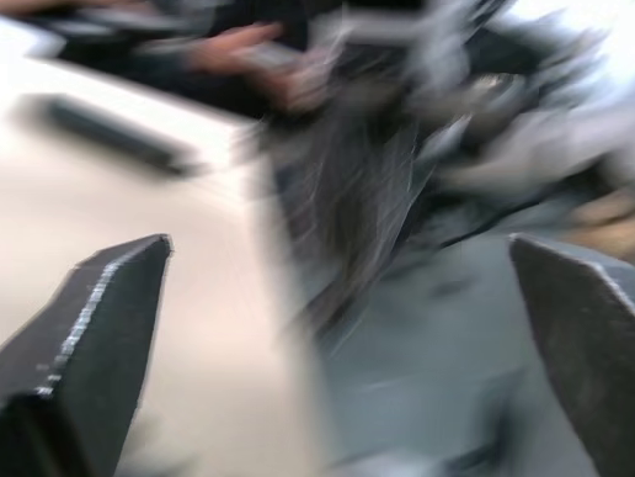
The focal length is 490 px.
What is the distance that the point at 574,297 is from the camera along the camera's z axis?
0.08 metres

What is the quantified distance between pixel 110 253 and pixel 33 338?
2.3 centimetres

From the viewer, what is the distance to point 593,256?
0.08 meters

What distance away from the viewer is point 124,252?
8.2cm

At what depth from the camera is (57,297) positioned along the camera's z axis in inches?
2.69

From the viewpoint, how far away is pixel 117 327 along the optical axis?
0.07 metres

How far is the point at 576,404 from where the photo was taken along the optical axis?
8.0cm

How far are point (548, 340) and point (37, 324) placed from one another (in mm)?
83

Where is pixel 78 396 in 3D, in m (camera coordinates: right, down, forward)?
(-0.030, 0.020, 0.060)

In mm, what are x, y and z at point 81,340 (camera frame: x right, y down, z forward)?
(-30, 13, 62)

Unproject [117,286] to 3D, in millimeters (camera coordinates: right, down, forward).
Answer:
(-31, 7, 74)

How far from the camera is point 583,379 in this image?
7.8 cm

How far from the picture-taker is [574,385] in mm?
81

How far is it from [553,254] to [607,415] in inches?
1.11

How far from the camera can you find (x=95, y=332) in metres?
0.07
